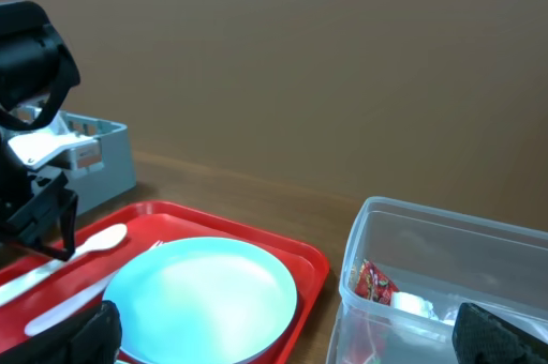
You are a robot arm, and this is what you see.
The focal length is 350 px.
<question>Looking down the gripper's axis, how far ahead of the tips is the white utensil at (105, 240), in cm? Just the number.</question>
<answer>28.4</answer>
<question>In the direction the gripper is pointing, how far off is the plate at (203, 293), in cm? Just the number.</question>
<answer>21.4</answer>
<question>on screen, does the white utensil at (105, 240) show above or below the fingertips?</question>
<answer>above</answer>
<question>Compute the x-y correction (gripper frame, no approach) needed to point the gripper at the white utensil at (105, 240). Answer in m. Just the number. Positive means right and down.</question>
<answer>-0.222, 0.157</answer>
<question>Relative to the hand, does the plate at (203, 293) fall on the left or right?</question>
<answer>left</answer>
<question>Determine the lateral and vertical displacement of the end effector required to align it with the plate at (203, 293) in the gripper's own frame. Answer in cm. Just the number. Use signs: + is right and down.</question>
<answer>-9.0, 17.8</answer>
